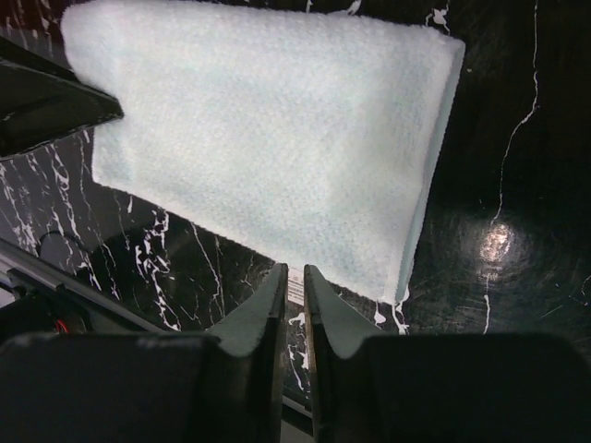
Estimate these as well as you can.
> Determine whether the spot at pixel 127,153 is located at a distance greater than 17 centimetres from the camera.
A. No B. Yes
B
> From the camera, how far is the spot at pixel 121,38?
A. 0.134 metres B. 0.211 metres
B
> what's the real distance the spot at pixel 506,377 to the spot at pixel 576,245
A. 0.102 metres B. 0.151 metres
B
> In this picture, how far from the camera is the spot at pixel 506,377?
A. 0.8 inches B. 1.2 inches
B
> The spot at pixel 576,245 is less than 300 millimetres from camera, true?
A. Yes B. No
A
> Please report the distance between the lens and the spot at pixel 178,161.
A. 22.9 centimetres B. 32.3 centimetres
A
